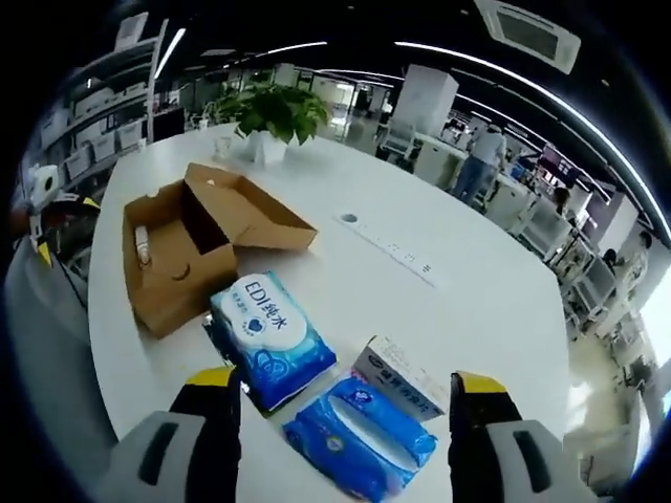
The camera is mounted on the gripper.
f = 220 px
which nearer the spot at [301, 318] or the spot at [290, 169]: The spot at [301, 318]
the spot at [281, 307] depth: 22.5cm
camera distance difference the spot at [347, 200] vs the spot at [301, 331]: 36.3cm
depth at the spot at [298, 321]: 21.8cm
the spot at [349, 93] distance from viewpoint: 445.6cm
